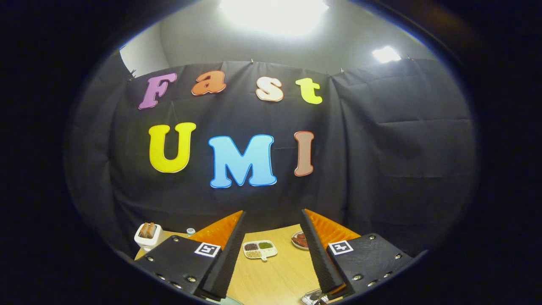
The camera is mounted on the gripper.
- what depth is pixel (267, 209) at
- 29.4 in
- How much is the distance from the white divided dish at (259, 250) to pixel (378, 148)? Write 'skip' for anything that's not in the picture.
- 37.5 in
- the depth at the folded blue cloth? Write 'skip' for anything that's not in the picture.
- skip
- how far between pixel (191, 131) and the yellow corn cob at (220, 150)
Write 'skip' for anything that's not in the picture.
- skip
